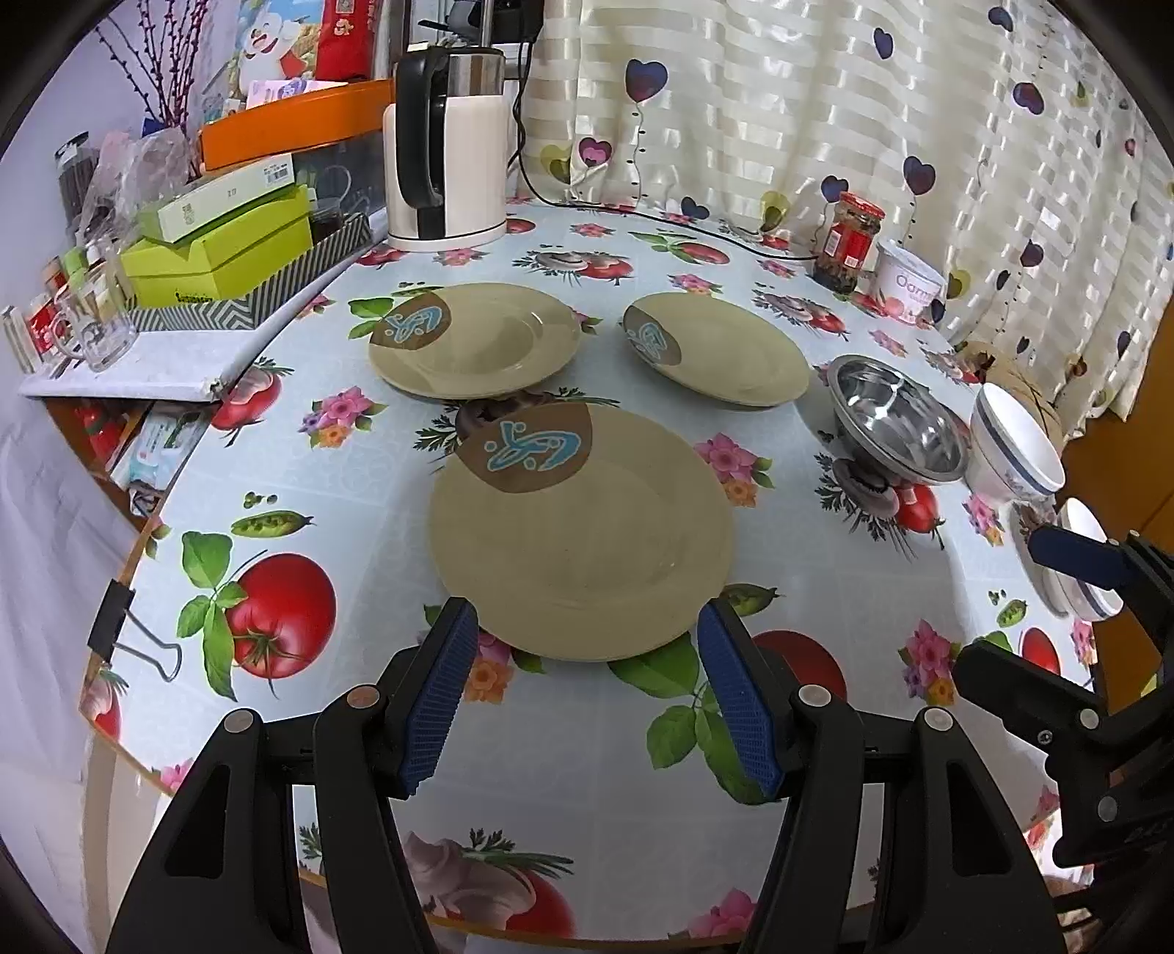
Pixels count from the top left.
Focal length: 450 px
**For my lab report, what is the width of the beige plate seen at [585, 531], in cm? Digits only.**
14.6

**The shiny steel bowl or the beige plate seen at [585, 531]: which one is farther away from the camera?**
shiny steel bowl

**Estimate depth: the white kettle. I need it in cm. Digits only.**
31.4

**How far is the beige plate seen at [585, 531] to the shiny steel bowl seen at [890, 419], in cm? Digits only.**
26.8

